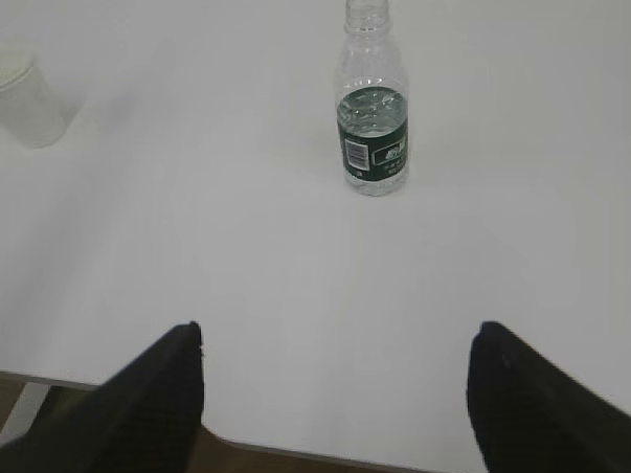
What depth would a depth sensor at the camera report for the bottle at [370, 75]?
0.383 m
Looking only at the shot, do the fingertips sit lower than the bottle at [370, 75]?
yes
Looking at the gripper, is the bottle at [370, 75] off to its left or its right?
right
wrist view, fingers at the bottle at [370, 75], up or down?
up
